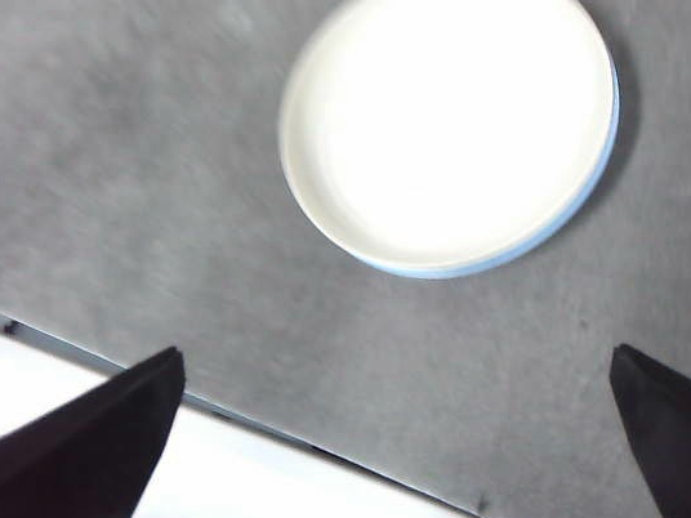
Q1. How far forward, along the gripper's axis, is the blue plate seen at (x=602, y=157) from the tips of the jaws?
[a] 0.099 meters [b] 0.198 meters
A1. [b] 0.198 meters

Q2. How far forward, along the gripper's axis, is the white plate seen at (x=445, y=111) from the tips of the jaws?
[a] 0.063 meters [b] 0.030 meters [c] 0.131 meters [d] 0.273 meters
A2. [d] 0.273 meters

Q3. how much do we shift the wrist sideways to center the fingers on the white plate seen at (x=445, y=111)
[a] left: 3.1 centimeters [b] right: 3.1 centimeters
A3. [b] right: 3.1 centimeters

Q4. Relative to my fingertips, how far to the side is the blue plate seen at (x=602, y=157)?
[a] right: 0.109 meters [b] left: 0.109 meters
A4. [a] right: 0.109 meters

